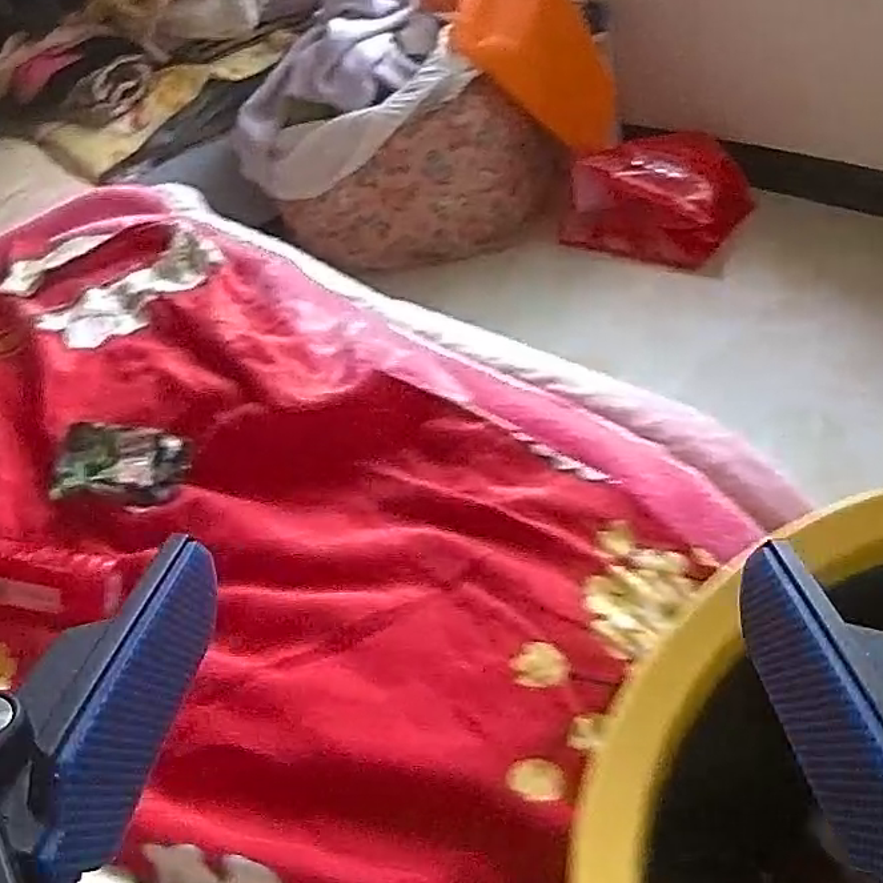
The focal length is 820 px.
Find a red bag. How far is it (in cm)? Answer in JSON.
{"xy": [673, 196], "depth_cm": 144.1}
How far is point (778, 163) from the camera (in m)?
1.535
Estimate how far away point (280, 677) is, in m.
0.276
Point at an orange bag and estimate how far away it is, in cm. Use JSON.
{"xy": [518, 21], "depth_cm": 143.3}
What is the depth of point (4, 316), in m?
0.614
